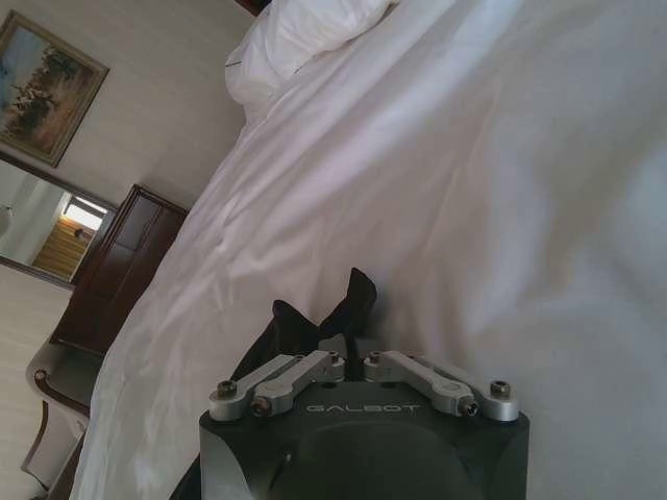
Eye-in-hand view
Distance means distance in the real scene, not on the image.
Q: Kindly provide the distance between point (x=180, y=176) and point (x=270, y=294).
A: 3.009 meters
Q: Say the depth of point (x=270, y=294).
A: 0.414 meters
Q: Compared to point (x=470, y=20), how much farther from the lens is point (x=103, y=61)?
A: 2.527 meters
Q: Point (x=625, y=128) — depth?
A: 0.155 meters
